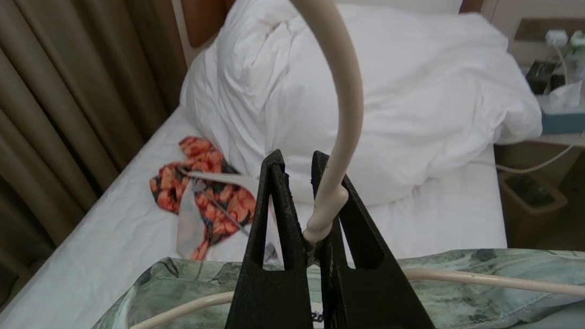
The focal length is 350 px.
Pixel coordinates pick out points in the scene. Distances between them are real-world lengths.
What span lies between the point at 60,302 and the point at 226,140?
64.1 centimetres

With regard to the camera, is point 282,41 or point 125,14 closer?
point 282,41

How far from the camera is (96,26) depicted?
1702 millimetres

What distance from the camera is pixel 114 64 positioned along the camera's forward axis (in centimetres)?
181.2

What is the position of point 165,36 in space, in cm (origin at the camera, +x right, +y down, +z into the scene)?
(-74.2, -74.8, 199.3)

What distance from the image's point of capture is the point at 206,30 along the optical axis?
1543 mm

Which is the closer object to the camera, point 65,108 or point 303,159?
point 303,159

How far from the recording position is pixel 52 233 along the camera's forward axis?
5.109 feet

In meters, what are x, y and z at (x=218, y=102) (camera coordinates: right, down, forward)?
(-0.247, -0.205, 1.136)

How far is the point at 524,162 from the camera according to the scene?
1302 millimetres

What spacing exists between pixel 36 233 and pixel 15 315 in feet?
3.100

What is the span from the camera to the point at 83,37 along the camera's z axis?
1.618m

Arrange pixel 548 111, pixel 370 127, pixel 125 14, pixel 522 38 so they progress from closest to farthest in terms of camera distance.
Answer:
1. pixel 370 127
2. pixel 548 111
3. pixel 522 38
4. pixel 125 14

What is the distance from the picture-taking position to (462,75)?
0.966 metres

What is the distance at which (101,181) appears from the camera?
1740 mm

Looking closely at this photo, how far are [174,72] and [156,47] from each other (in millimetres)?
169

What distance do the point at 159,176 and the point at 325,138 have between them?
0.546 m

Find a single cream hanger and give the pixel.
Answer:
(350, 115)
